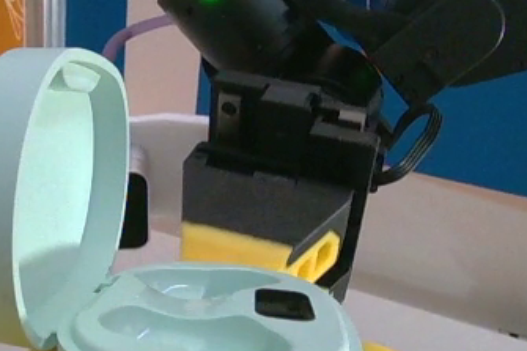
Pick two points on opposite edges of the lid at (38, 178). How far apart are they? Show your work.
Physical size ≈ 3.8 cm
Opposite edges: (21, 345), (52, 49)
Size in the image = √((52 − 21)² + (345 − 49)²) = 298 px
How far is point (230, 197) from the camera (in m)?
0.202
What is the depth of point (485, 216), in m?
0.689
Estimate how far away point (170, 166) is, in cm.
26.5
